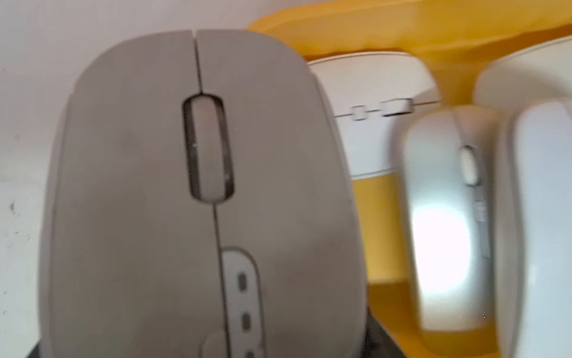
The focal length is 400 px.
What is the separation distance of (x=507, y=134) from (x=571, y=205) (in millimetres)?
32

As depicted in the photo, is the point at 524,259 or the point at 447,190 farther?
the point at 447,190

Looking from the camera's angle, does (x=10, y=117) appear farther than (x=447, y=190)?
Yes

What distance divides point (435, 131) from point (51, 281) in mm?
173

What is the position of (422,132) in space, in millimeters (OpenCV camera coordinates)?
(61, -22, 197)

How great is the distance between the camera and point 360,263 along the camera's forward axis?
0.265 feet

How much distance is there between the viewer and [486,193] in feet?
0.629

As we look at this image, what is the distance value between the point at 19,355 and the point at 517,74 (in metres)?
0.313

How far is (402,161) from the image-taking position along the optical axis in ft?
0.650

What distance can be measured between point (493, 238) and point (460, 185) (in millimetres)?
24

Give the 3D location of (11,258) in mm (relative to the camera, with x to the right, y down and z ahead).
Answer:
(-175, 48, 241)

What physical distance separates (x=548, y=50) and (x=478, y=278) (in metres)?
0.102

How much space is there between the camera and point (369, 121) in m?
0.199

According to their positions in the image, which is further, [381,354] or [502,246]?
[502,246]

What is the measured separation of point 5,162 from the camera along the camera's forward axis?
0.780 ft

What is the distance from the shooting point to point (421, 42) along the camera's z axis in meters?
0.202

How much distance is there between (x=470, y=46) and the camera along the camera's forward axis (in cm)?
20.6

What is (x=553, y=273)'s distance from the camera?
17.4 centimetres

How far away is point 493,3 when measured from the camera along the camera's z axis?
0.166m

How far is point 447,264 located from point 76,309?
0.170 metres

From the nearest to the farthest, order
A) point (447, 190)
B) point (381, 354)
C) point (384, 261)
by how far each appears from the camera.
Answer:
1. point (381, 354)
2. point (447, 190)
3. point (384, 261)

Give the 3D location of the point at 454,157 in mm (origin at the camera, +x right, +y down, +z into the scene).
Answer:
(73, -11, 195)

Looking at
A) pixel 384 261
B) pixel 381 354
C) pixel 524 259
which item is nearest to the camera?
pixel 381 354
